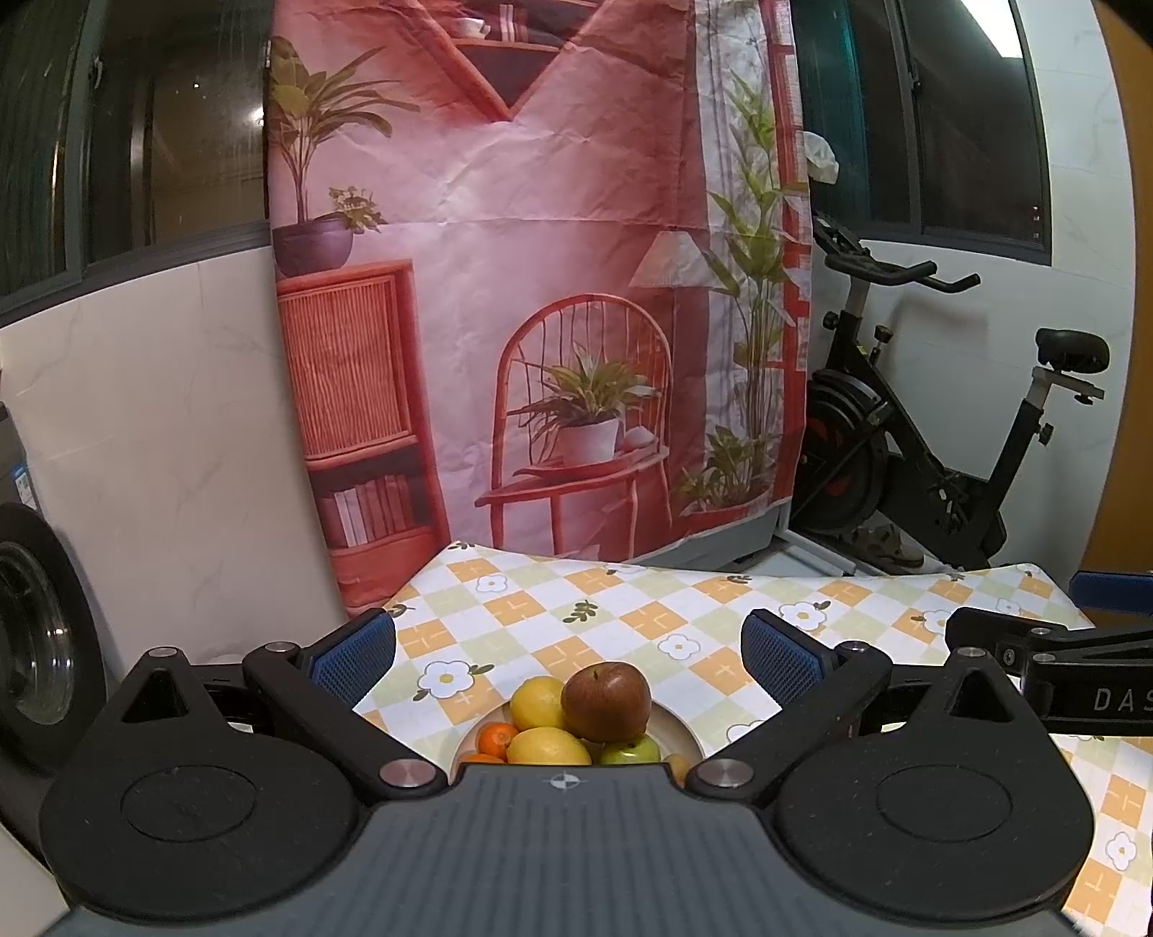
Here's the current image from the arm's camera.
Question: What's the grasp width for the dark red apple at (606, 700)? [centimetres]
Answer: It's about 6 centimetres across.

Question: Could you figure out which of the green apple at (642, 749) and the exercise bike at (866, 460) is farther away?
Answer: That would be the exercise bike.

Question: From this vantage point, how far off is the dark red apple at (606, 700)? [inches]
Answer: Roughly 14 inches.

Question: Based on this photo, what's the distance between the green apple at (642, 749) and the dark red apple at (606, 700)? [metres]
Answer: Looks like 0.05 metres.

